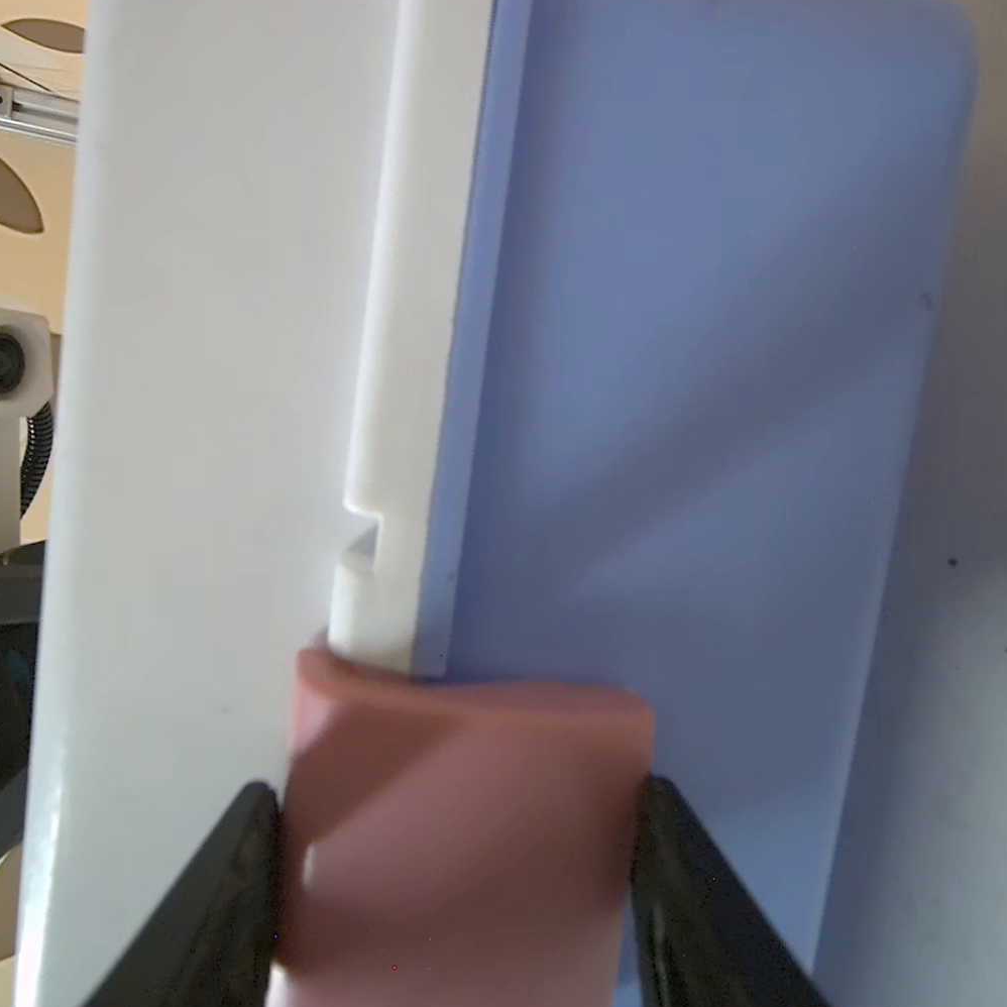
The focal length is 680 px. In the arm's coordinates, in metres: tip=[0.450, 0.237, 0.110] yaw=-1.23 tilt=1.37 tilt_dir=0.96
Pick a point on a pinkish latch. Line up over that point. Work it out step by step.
Pinkish latch: pixel (459, 850)
Going straight down, the gripper lands at: (936, 808)
Offset right in the image ≈ 0.010 m (measured parallel to the ground, though from here the point appears left of the landing spot)
Offset up in the image ≈ -0.004 m
Image right, in the arm's axes = (cos(yaw), sin(yaw)) = (cos(-1.23), sin(-1.23)) = (0.334, -0.942)
Image up, in the arm's axes = (-sin(yaw), cos(yaw)) = (0.942, 0.334)
Move = offset right · image right + offset up · image up = 0.010 · (0.334, -0.942) + (-0.004) · (0.942, 0.334) = (0.000, -0.011) m
Target = tip + move = (0.450, 0.237) + (0.000, -0.011) = (0.450, 0.226) m
Length of the move = √(0.000² + (-0.011)²) = 0.011 m
Lined up to begin with (within 0.02 m)? 0.011 < 0.02, so yes
